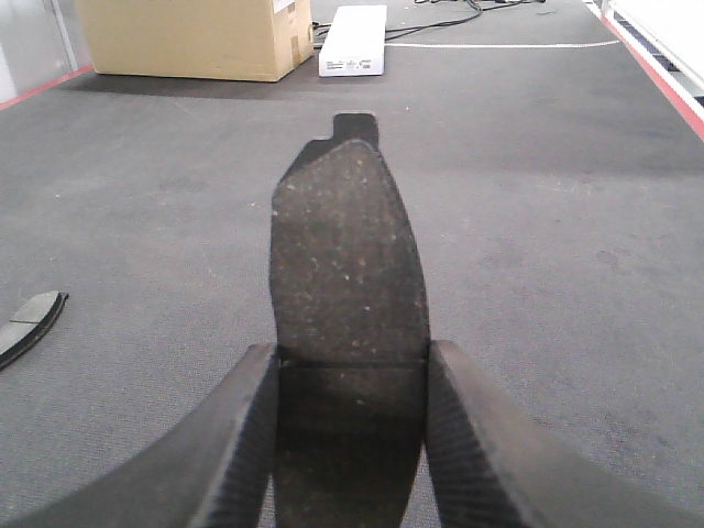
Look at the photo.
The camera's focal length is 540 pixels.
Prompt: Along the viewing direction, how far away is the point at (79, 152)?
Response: Approximately 89.0cm.

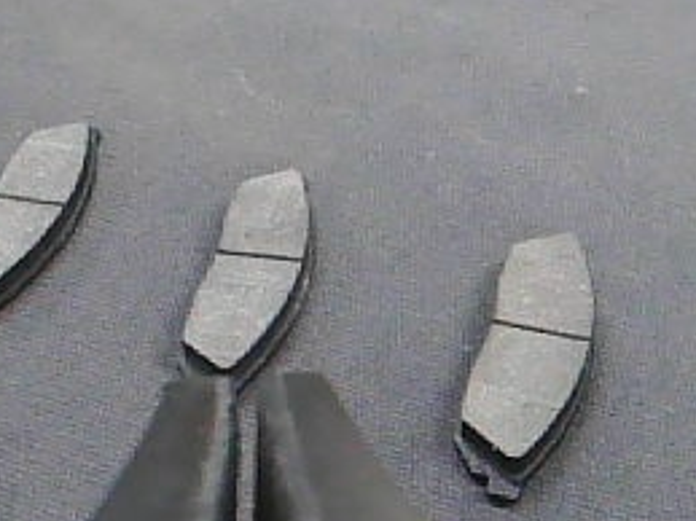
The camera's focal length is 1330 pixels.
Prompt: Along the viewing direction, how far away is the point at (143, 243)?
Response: Approximately 50.9cm.

